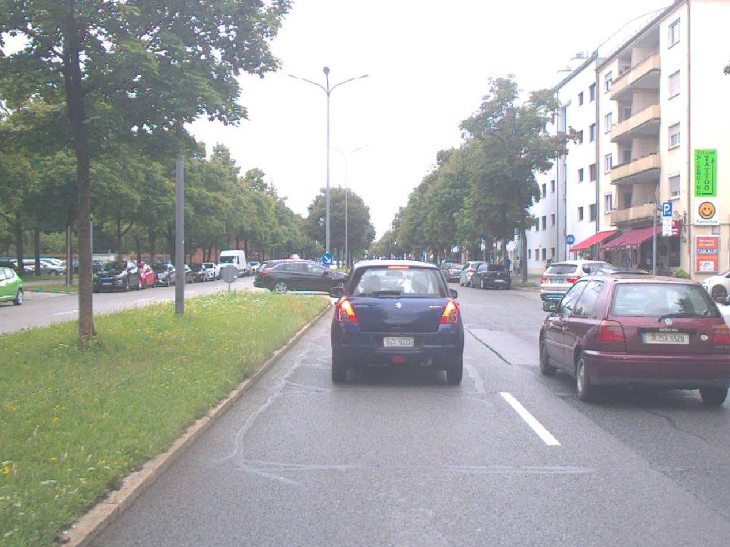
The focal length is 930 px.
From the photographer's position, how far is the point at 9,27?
11.4 m

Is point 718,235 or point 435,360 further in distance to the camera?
point 718,235

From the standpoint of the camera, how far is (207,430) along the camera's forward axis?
26.7 feet

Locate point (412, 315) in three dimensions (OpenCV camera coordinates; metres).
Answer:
(0.57, 0.48, 11.17)

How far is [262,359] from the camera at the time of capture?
11441 mm

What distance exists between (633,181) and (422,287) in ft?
169

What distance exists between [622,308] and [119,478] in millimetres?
5707

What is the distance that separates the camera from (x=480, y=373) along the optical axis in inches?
507

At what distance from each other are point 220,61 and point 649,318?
253 inches

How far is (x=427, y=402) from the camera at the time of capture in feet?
34.8

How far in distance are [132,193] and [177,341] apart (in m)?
39.8

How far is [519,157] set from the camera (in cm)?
5695

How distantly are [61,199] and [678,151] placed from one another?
1340 inches

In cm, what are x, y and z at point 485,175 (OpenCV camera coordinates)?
(695, -537, 5347)

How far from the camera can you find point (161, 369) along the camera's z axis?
11013 millimetres

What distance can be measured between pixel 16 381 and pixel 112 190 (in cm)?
4546

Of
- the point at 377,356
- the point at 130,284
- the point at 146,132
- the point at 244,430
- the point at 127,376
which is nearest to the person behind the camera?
the point at 244,430

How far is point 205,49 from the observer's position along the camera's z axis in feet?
40.9

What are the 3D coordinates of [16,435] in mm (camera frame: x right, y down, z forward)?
(-2545, 1131, 6921)

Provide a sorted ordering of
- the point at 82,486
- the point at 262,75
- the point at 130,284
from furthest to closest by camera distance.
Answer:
the point at 130,284, the point at 262,75, the point at 82,486

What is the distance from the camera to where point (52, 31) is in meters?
13.8

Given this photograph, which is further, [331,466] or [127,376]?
[127,376]
